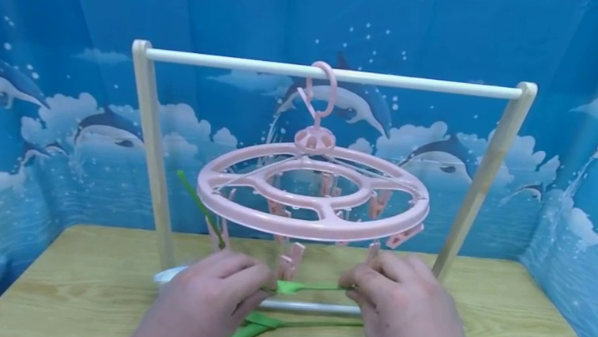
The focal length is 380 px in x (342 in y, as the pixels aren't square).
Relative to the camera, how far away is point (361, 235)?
15.36 inches

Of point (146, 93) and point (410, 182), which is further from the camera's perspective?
point (410, 182)

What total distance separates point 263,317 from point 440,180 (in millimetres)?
412

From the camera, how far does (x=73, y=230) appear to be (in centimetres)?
77.3

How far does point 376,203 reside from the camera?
0.585m

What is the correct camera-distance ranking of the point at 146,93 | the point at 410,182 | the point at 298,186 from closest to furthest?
the point at 146,93 < the point at 410,182 < the point at 298,186

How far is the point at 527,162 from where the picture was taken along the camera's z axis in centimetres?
66.3

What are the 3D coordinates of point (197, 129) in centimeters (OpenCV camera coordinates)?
(-17.6, -7.4, 66.0)

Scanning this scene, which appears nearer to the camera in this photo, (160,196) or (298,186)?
(160,196)

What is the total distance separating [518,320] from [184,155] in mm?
704

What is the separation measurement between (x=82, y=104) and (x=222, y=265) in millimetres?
461

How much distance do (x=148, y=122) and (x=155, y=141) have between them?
1.03 inches

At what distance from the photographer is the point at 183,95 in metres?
0.632

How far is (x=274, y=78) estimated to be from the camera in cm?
61.1

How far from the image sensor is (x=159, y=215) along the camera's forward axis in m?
0.519

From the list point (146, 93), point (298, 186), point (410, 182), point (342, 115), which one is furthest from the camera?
point (298, 186)

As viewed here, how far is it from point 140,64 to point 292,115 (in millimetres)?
280

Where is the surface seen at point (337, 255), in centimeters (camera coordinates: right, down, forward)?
(8.0, 19.8, 76.4)

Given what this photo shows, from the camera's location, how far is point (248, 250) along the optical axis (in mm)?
777

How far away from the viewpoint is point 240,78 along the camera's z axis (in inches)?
23.64

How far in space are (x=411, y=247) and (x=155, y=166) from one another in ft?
1.854

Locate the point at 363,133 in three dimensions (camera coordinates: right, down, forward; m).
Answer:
(0.111, -0.066, 0.650)
